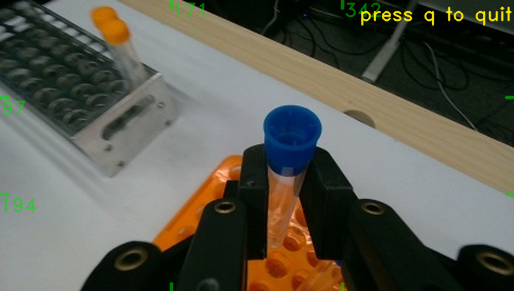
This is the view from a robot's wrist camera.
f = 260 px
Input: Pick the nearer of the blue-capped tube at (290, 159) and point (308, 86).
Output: the blue-capped tube at (290, 159)
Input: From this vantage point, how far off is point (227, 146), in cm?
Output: 30.7cm
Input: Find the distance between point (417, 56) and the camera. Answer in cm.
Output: 145.4cm
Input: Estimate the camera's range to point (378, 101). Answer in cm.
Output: 37.8cm
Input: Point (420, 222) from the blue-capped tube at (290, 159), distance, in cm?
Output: 24.9cm
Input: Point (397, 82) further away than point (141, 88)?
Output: yes
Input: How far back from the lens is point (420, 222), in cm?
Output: 26.0cm
